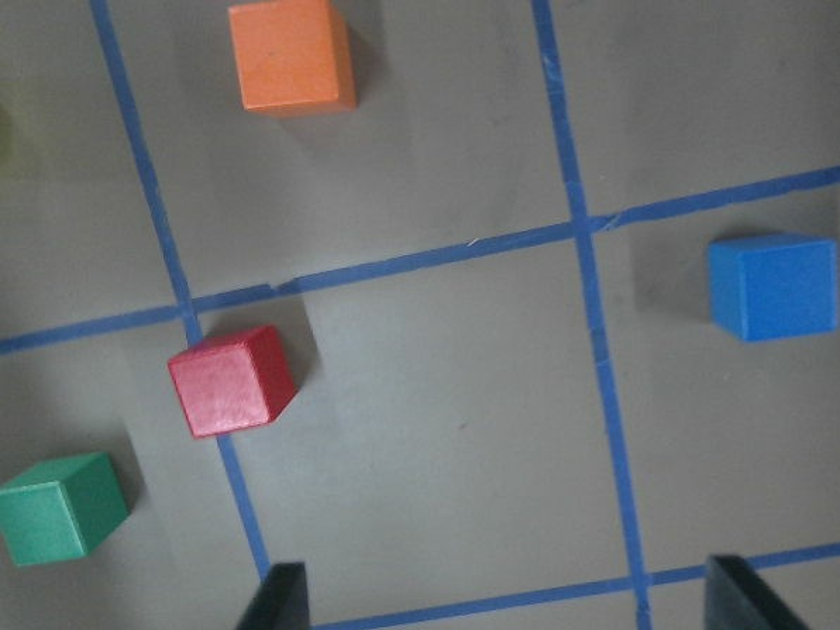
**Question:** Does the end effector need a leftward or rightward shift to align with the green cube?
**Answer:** left

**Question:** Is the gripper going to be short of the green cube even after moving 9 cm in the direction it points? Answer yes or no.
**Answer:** yes

